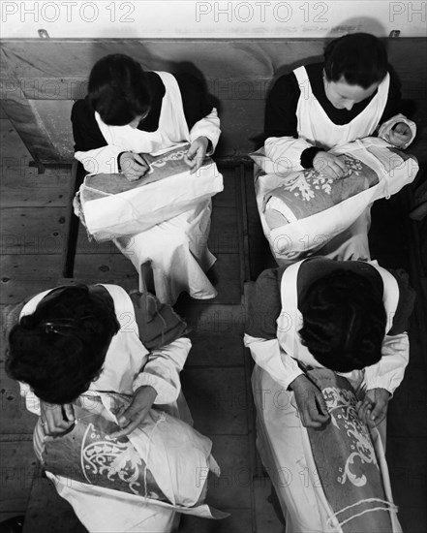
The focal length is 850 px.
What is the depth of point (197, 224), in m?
2.91
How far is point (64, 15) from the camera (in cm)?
276.5
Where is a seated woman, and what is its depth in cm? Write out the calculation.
Location: (151, 128)
Opposite edges: (120, 54), (192, 297)
Apparent size = √((192 - 120)² + (297 - 54)²) = 253 px
Physical size ≈ 80.7 cm
Distance from the camera = focal length · physical size / apparent size = 850 · 80.7 / 253 = 271.1 cm
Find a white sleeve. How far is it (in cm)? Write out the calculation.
Location: (165, 370)
Opposite edges: (154, 402), (182, 337)
Apparent size = √((182 - 154)² + (402 - 337)²) = 71 px
Physical size ≈ 21.1 cm
Distance from the camera = focal length · physical size / apparent size = 850 · 21.1 / 71 = 252.6 cm
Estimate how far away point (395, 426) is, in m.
3.02
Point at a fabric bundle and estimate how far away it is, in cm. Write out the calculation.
Location: (134, 456)
Opposite edges: (45, 437), (217, 474)
Apparent size = √((217 - 45)² + (474 - 437)²) = 176 px
Physical size ≈ 51.5 cm
Distance from the camera = focal length · physical size / apparent size = 850 · 51.5 / 176 = 248.7 cm
